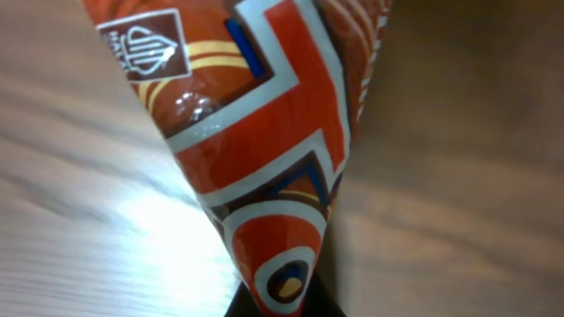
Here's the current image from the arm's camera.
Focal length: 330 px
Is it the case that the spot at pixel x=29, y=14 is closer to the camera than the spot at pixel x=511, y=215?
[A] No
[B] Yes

[B] Yes

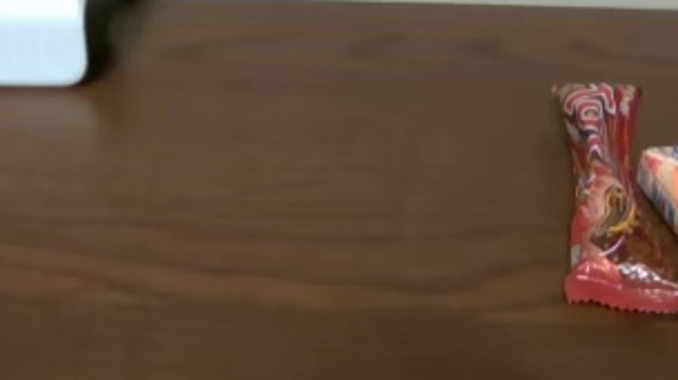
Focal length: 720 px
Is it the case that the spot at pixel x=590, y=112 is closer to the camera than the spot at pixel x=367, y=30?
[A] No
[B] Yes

[B] Yes

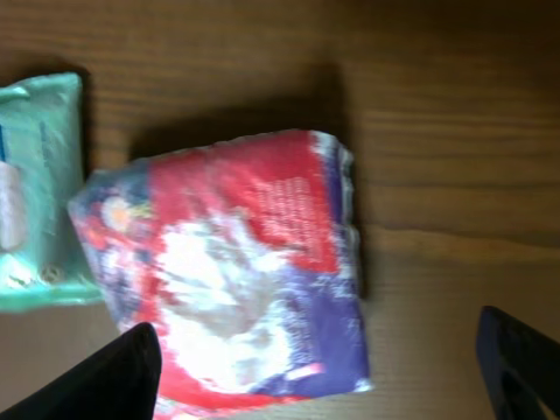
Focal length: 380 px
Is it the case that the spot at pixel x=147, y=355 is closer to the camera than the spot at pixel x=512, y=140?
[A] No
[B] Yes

[B] Yes

